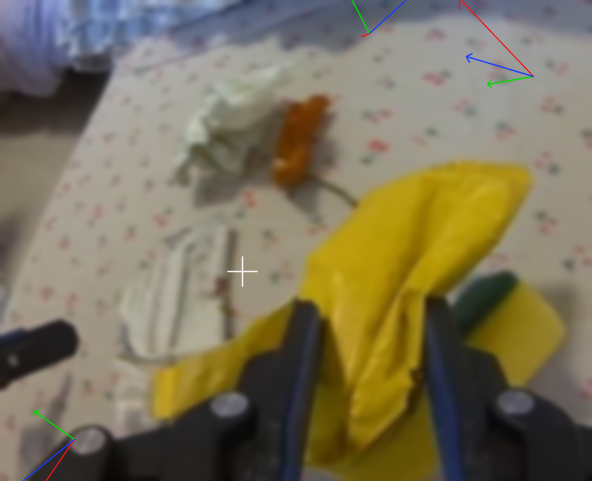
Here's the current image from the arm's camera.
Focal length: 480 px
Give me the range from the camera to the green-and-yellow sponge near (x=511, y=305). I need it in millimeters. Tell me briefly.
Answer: Close to 142mm.
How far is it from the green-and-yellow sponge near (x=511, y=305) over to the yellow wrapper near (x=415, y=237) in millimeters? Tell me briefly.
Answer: Estimated: 46mm.
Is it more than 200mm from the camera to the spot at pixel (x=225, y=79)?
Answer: yes
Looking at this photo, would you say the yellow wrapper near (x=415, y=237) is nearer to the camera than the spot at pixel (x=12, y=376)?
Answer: yes
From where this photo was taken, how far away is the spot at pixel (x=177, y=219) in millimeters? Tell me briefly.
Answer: Close to 323mm.
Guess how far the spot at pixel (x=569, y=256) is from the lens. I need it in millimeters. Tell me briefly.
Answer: 191mm.
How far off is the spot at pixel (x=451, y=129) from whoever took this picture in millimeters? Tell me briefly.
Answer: About 257mm.
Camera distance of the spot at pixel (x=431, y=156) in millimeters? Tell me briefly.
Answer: 254mm from the camera.
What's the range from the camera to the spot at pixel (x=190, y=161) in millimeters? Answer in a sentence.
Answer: I'd say 294mm.
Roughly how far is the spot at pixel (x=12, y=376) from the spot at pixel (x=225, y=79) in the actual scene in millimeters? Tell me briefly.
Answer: approx 291mm
